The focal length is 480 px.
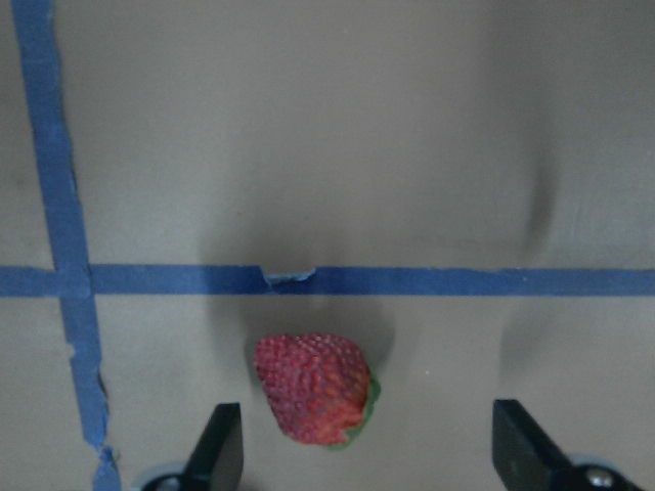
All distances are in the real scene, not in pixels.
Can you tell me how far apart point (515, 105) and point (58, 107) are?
12.0 centimetres

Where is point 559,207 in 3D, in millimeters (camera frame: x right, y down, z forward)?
(69, -12, 143)

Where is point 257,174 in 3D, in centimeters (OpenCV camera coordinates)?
(-2.0, -2.0, 13.1)

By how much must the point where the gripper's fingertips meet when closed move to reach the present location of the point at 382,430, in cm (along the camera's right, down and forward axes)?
(0.7, 0.8, 0.9)

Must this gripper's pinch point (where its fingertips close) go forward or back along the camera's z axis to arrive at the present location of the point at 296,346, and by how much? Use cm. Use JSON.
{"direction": "back", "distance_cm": 2.3}

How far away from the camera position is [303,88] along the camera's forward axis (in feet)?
0.405

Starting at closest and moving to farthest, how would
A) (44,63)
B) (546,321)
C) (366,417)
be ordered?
(44,63)
(366,417)
(546,321)

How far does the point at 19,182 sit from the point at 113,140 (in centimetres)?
2.8

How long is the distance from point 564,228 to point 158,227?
4.76 inches

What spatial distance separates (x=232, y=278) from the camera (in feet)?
0.466

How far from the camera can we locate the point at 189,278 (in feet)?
0.461

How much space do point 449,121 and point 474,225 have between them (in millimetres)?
32

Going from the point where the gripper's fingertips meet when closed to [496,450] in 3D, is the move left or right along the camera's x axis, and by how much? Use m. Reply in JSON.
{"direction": "right", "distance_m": 0.039}

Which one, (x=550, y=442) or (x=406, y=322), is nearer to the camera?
(x=550, y=442)

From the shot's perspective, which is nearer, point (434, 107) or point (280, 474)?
point (434, 107)

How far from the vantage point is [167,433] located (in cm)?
16.1

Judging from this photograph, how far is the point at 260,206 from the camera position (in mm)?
134

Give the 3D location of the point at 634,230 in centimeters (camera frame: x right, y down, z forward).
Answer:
(9.5, -0.5, 14.8)

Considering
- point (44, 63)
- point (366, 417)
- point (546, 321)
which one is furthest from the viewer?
point (546, 321)

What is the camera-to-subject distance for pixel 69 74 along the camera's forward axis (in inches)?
4.60

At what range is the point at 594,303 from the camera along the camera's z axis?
15.7 cm

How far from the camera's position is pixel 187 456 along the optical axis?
0.544ft

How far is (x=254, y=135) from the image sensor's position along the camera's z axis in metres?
0.127

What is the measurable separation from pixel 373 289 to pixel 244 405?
6.0cm

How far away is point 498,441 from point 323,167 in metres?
0.097

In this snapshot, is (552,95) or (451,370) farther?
(451,370)

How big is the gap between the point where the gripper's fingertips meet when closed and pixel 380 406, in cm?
0.8
